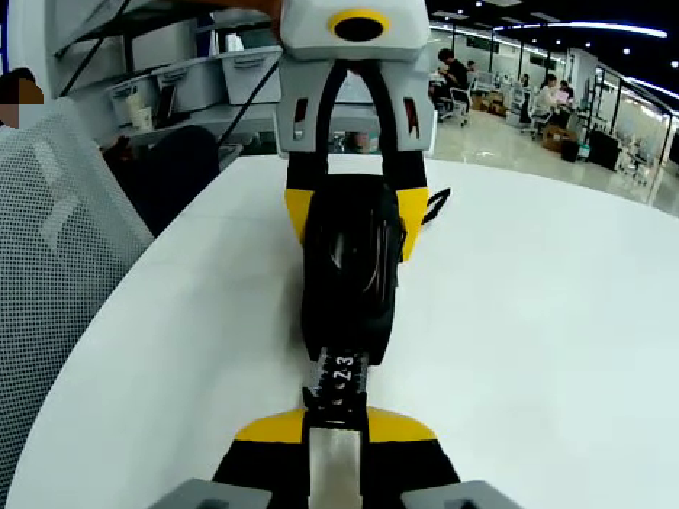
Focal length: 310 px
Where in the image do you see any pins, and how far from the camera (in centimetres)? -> not found
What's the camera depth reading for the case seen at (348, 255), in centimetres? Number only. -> 13.3
